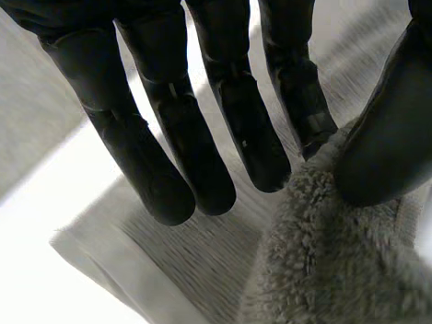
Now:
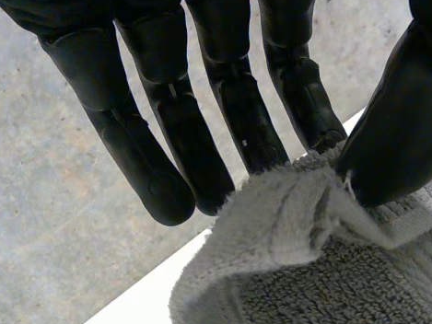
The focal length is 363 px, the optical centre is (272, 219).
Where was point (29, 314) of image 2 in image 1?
out of view
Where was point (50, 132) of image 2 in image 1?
out of view
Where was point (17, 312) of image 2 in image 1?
out of view
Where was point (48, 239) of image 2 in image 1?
out of view
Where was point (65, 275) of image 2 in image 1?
out of view
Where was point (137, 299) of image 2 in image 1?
out of view
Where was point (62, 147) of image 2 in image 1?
out of view
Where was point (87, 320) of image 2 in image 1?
out of view
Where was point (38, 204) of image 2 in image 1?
out of view
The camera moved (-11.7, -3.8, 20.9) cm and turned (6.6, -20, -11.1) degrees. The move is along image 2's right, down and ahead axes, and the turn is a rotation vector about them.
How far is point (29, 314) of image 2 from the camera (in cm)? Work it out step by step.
In image 1: out of view, so can't triangulate
Depth ≈ 46.1 cm
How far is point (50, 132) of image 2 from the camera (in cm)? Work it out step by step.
In image 1: out of view, so can't triangulate
Depth ≈ 43.5 cm
